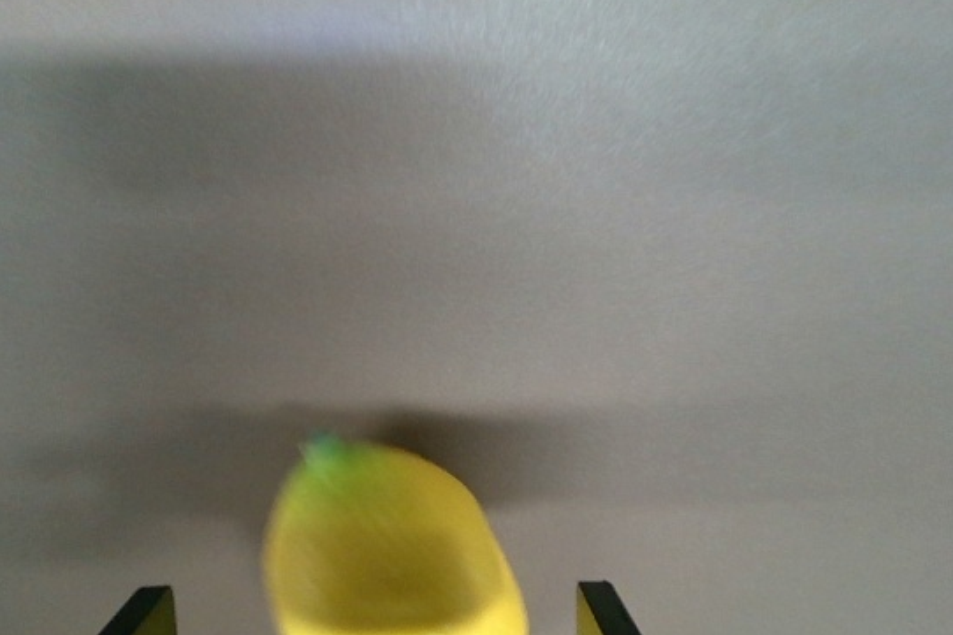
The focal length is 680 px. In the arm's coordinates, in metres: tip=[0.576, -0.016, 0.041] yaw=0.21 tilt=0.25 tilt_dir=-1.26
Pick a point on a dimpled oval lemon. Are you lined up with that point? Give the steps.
Dimpled oval lemon: at (396, 604)
Going straight down, the gripper lands at: (378, 591)
Error right in the image ~ 0.004 m
Error up in the image ~ 0.006 m
Image right, in the arm's axes = (cos(yaw), sin(yaw)) = (cos(0.21), sin(0.21)) = (0.978, 0.208)
Image up, in the arm's axes = (-sin(yaw), cos(yaw)) = (-0.208, 0.978)
Move = error right * image right + error up * image up = 0.004 * (0.978, 0.208) + 0.006 * (-0.208, 0.978) = (0.003, 0.007) m
Goal = tip + move = (0.576, -0.016) + (0.003, 0.007) = (0.579, -0.009) m
Length of the move = sqrt(0.003**2 + 0.007**2) = 0.008 m
Lined up (within 0.02 m)? 0.008 < 0.02, so yes
